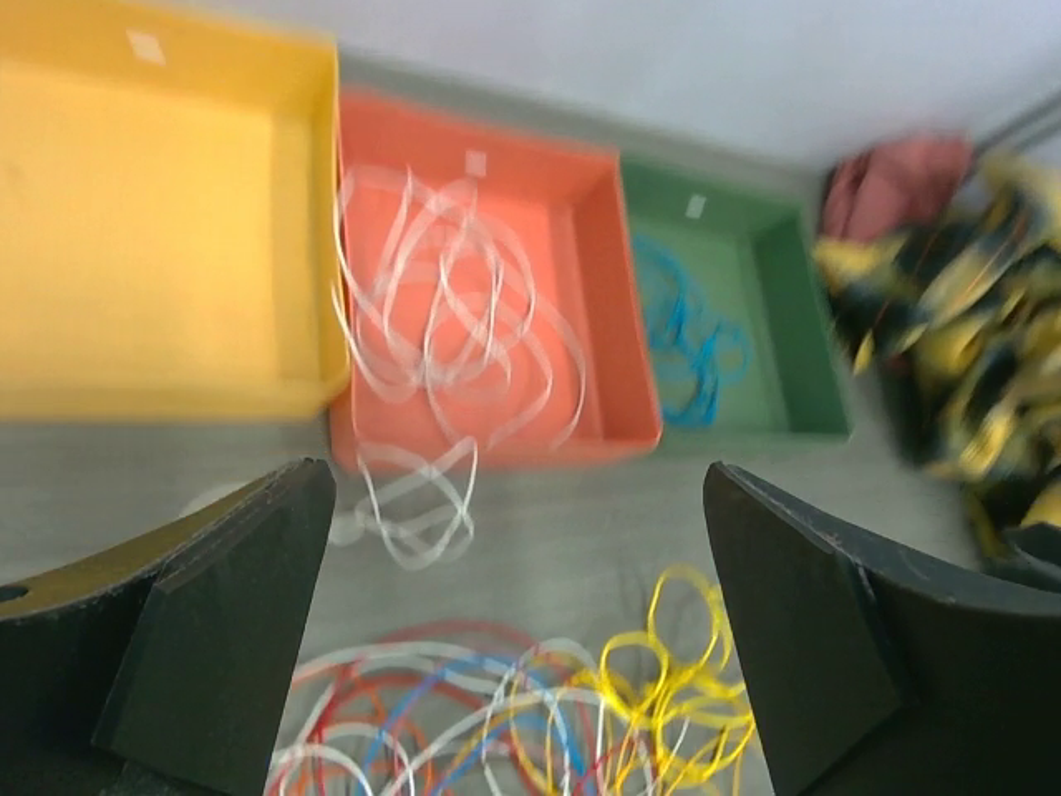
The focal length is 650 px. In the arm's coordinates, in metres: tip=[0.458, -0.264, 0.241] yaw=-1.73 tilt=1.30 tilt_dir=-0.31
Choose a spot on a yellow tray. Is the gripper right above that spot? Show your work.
Yellow tray: pixel (171, 269)
Where the gripper would land: (322, 583)
Gap right in the picture ≈ -0.097 m
Gap up in the picture ≈ 0.155 m
Picture right, in the arm's axes = (cos(yaw), sin(yaw)) = (cos(-1.73), sin(-1.73)) = (-0.159, -0.987)
Picture up, in the arm's axes = (-sin(yaw), cos(yaw)) = (0.987, -0.159)
Move = gap right × picture right + gap up × picture up = -0.097 × (-0.159, -0.987) + 0.155 × (0.987, -0.159) = (0.168, 0.071) m
Target = tip + move = (0.458, -0.264) + (0.168, 0.071) = (0.626, -0.193) m
Length of the move = √(0.168² + 0.071²) = 0.182 m
Lined up (within 0.02 m)? 0.182 ≥ 0.02, so no
